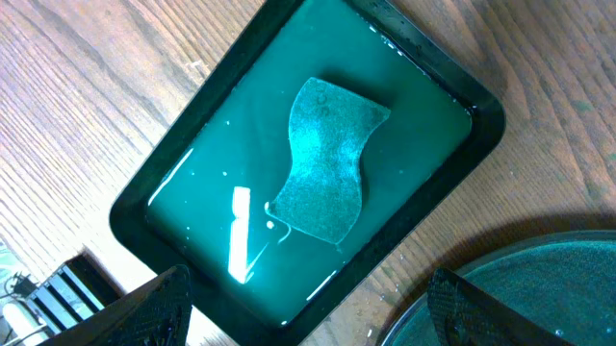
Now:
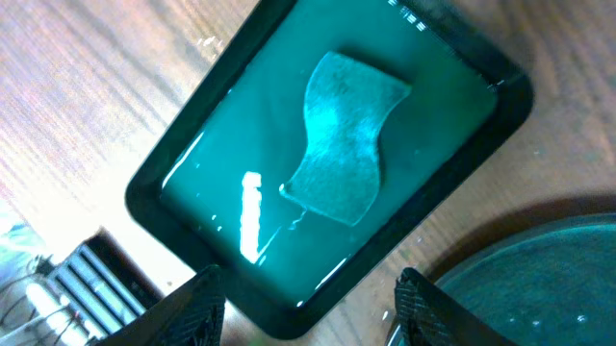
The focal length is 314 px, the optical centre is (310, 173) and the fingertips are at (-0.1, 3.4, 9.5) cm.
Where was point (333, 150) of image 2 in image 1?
[316, 171]
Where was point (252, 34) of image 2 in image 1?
[237, 59]
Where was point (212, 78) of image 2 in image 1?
[198, 100]
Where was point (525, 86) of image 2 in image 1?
[498, 110]
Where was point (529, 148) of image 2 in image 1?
[504, 168]
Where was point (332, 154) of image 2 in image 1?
[315, 175]
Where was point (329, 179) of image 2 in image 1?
[312, 199]
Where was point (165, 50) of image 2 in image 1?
[152, 72]
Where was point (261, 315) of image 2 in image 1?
[245, 336]
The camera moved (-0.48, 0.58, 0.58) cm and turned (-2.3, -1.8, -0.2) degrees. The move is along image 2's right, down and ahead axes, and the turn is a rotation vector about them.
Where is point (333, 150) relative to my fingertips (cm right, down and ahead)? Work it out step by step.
Match in image 1: (316, 171)
Lens distortion: small
With the camera's turn undone = (316, 171) rotated by (2.3, 1.8, 0.2) degrees = (326, 158)
Shift in y = 158 - 150 = 8 px, too small to triangulate
Estimated depth ≈ 23.6 cm
Right of the camera = (x - centre x) × depth / focal length = (333 - 310) × 23.6 / 314 = 1.7 cm
Down from the camera = (y - centre y) × depth / focal length = (150 - 173) × 23.6 / 314 = -1.7 cm
From the fingertips = (right, down, depth) - fingertips = (1.7, -1.7, 23.6) - (-0.1, 3.4, 9.5) = (1.8, -5.1, 14.1) cm
Between the fingers? no
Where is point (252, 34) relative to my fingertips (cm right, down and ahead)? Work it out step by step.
Match in image 1: (237, 59)
Lens distortion: small, but there's too little parallax to triangulate reliably
Estimated depth ≈ 23.1 cm
Right of the camera = (x - centre x) × depth / focal length = (252 - 310) × 23.1 / 314 = -4.3 cm
Down from the camera = (y - centre y) × depth / focal length = (34 - 173) × 23.1 / 314 = -10.2 cm
From the fingertips = (right, down, depth) - fingertips = (-4.3, -10.2, 23.1) - (-0.1, 3.4, 9.5) = (-4.2, -13.6, 13.6) cm
Between the fingers? no
